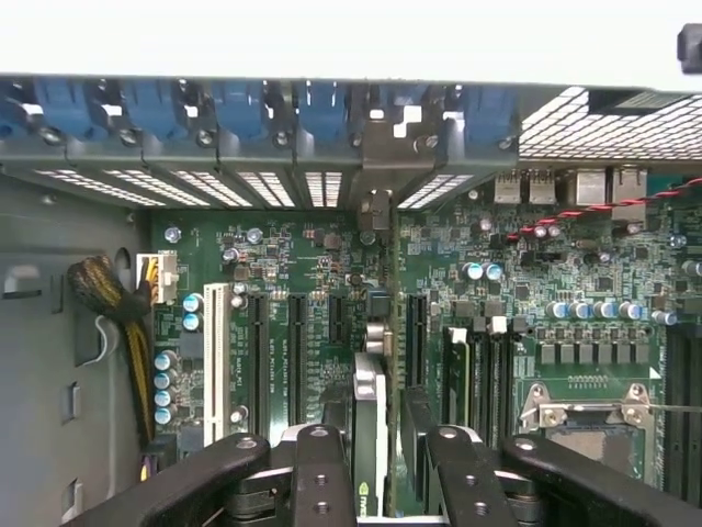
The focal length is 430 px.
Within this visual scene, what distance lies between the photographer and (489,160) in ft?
0.399

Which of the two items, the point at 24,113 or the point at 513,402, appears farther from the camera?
the point at 513,402

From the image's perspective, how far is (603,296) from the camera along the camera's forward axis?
0.769ft

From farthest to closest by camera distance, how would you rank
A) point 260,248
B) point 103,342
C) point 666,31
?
point 260,248
point 103,342
point 666,31

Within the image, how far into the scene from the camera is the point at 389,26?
76 mm

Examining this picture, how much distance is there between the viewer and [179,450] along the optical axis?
0.222m

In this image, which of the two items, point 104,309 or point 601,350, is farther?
point 601,350

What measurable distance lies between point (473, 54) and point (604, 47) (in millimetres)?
25

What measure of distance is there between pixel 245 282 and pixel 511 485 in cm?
16.5

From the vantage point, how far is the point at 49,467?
154 mm

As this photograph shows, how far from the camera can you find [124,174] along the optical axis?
0.134 metres

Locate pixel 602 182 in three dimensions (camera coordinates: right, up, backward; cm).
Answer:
(12.1, 4.1, -20.5)

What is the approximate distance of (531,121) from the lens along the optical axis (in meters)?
0.147

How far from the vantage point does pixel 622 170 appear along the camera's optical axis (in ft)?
0.670

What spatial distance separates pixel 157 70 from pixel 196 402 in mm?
189

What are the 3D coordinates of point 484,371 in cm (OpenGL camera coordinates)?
(7.2, -5.5, -23.0)

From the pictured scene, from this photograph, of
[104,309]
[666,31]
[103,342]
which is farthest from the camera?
[103,342]

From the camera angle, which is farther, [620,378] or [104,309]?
[620,378]

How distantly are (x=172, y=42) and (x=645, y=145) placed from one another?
0.181 metres

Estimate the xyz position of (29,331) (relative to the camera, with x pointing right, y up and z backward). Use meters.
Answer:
(-0.107, -0.021, -0.143)

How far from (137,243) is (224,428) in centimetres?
10.4

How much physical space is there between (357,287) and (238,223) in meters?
0.071

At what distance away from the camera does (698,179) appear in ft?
0.698
